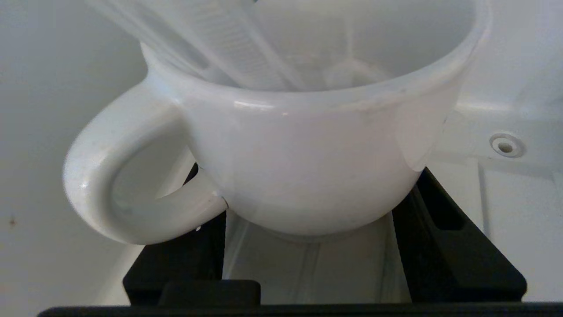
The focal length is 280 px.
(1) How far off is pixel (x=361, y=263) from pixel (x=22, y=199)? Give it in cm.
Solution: ~14 cm
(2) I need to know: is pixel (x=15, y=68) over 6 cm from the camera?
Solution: yes
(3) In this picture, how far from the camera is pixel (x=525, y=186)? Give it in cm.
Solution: ~12 cm
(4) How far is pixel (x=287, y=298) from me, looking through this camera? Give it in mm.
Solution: ~104 mm
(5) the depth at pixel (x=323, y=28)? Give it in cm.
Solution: ~13 cm
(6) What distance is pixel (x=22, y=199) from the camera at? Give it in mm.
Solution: ~116 mm
